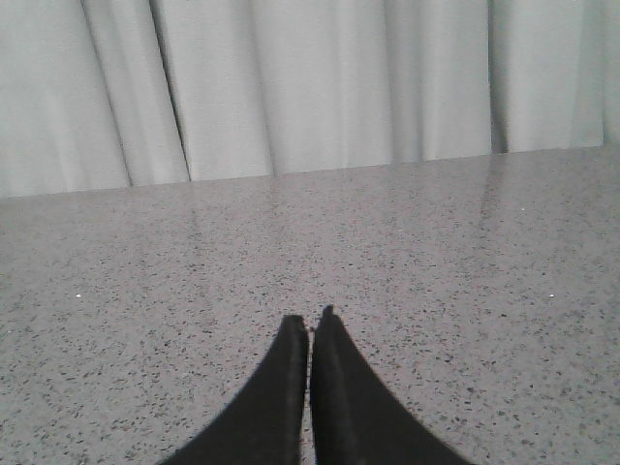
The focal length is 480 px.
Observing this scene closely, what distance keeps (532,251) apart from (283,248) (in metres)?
0.20

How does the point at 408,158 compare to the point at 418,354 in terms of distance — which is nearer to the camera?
the point at 418,354

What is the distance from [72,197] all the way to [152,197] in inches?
4.03

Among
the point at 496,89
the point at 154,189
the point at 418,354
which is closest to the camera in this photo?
the point at 418,354

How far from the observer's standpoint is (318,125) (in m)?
0.60

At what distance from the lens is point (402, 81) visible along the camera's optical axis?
23.60 inches

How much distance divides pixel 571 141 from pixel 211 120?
1.520 ft

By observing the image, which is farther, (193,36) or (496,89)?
(496,89)

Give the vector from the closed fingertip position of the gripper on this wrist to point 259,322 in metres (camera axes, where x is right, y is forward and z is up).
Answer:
(-0.032, 0.182, -0.035)

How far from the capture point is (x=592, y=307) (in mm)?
293

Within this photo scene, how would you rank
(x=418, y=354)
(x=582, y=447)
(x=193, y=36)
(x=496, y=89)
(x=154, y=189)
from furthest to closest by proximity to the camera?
(x=496, y=89), (x=154, y=189), (x=193, y=36), (x=418, y=354), (x=582, y=447)

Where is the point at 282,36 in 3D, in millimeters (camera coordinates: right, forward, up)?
(-34, 569, 210)

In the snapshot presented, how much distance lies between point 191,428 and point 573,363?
0.634 feet

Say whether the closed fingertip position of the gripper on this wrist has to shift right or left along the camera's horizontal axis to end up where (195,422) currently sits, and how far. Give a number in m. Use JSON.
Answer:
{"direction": "left", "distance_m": 0.054}

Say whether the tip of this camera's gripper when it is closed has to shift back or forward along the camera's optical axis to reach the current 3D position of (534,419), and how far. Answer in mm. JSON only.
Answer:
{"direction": "forward", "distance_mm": 98}

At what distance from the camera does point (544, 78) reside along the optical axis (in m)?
0.60

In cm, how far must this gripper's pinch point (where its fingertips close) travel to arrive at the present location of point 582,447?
15.4

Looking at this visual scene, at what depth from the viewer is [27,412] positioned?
9.39 inches

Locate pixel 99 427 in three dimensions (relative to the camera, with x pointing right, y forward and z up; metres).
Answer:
(-0.099, 0.226, -0.100)

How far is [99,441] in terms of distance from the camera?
0.22m

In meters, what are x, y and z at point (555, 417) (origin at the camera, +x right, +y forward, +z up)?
(0.109, 0.215, -0.091)

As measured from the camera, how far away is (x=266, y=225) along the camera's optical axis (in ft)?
1.48

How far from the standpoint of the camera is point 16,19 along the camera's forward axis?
52.2 centimetres

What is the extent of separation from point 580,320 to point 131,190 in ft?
1.59

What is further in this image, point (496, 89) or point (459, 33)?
point (496, 89)

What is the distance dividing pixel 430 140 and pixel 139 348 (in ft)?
1.49

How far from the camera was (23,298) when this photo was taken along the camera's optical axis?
0.35 metres
